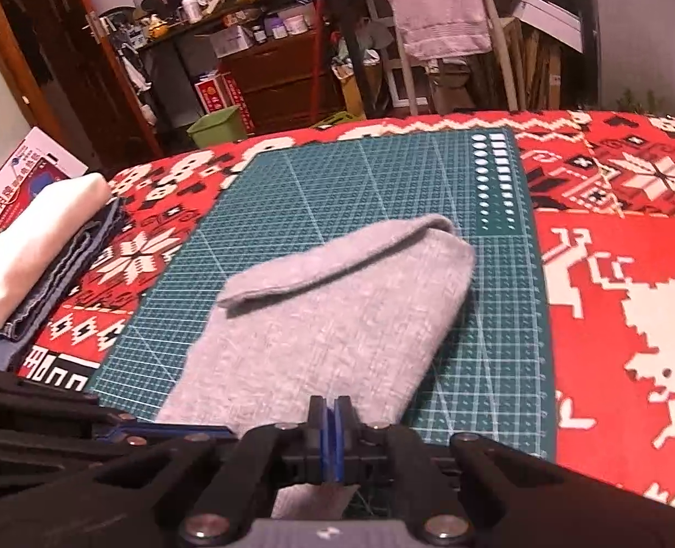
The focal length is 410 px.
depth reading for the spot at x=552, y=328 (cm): 19.0
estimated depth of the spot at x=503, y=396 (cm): 17.0
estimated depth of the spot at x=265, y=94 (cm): 173.0
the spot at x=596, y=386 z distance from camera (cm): 15.9
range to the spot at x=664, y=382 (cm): 14.4
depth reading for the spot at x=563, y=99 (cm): 136.1
